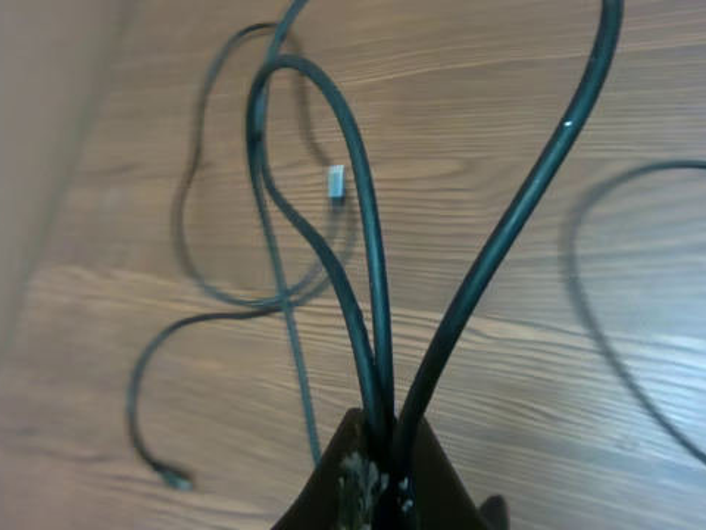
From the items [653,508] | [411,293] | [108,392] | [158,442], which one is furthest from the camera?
[108,392]

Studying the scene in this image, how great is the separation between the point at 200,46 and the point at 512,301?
459 mm

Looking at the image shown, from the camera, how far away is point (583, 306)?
298 millimetres

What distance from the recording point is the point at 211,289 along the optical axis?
0.439 metres

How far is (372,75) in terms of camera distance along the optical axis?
434 mm

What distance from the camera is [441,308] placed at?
340 mm

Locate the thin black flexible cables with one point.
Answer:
(512, 228)

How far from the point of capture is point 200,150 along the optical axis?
1.645 feet

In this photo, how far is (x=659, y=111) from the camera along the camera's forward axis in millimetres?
313

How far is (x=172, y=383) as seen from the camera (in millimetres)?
425

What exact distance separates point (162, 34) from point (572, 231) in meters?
0.539

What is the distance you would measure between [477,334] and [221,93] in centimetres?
37.3

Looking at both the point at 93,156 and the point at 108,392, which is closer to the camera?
the point at 108,392

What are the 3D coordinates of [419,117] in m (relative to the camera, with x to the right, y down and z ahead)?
(0.057, -0.124, 0.397)

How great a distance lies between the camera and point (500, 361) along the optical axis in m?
0.311

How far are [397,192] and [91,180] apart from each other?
378 millimetres

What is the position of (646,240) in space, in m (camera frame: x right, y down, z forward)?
(0.190, -0.016, 0.293)

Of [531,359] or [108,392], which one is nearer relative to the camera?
[531,359]
